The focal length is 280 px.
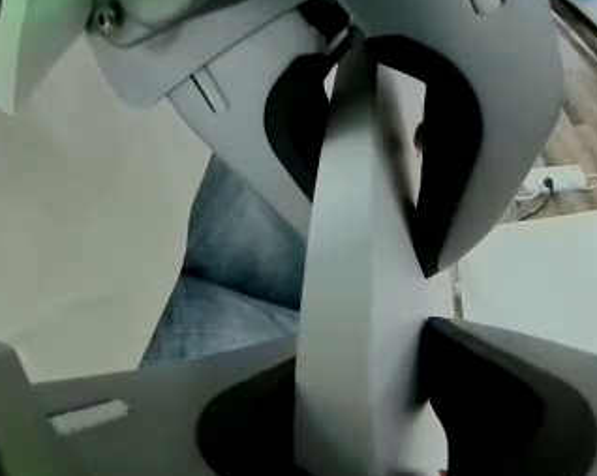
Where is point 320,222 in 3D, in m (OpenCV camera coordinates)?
(0.005, -0.004, 0.066)

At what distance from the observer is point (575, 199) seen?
2.062 feet

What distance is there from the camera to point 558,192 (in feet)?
2.180

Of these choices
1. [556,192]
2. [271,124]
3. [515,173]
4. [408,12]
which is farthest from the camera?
[556,192]

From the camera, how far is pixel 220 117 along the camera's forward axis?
89 millimetres

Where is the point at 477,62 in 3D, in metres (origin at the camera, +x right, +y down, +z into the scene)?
(0.038, -0.039, 0.047)

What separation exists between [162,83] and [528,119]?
0.352 feet

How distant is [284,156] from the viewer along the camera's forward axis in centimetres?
9.6

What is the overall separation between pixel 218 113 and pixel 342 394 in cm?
8.4

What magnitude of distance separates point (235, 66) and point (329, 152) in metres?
0.036

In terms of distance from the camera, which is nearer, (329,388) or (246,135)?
(329,388)

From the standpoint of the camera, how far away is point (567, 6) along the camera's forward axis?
2.729ft

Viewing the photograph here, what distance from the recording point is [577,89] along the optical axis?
28.01 inches

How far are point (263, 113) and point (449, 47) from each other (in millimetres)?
57

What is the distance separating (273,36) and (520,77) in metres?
0.063

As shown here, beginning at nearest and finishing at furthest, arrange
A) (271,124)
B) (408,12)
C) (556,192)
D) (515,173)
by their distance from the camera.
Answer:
(408,12), (515,173), (271,124), (556,192)

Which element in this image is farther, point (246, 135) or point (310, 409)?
point (246, 135)

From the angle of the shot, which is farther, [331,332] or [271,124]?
[271,124]

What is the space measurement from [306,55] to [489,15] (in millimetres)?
46

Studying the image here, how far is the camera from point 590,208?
0.593 m

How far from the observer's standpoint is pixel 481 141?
62 mm

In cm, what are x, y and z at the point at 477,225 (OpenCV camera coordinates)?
(6.2, -0.2, 8.6)

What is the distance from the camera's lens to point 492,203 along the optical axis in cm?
7.8
